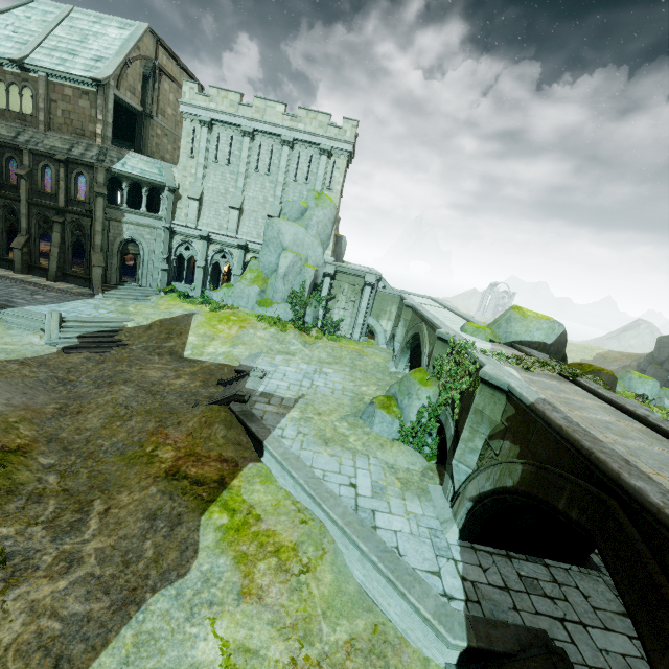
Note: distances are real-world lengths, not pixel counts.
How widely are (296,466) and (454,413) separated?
6102 millimetres

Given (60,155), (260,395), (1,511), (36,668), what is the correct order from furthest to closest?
(60,155) → (260,395) → (1,511) → (36,668)

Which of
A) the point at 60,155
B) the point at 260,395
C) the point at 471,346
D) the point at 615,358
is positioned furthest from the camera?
the point at 615,358

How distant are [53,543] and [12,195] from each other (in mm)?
27487

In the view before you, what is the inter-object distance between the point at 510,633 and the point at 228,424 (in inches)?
426

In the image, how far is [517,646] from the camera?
290 inches

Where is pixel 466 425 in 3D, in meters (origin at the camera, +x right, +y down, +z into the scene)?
(4.07, 2.82, 10.30)

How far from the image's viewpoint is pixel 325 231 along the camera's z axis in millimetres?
27328

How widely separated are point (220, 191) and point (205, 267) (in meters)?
6.34

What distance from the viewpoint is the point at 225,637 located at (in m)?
7.35

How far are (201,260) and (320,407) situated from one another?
62.6 ft

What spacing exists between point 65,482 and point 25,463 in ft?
5.03

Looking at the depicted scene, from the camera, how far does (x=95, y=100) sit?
24.1 metres

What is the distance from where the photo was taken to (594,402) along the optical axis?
389 inches

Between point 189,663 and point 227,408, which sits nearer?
point 189,663

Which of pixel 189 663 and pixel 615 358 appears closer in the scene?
pixel 189 663

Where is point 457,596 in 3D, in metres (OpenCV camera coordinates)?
(3.03, 6.46, 8.25)

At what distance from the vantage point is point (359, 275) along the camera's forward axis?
92.7 feet

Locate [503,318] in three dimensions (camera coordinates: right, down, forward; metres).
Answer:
(8.48, -0.81, 16.80)

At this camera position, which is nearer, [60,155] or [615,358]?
[60,155]

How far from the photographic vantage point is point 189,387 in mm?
17047

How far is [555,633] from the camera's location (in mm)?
7871

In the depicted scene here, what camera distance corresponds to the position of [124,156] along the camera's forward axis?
2544 centimetres
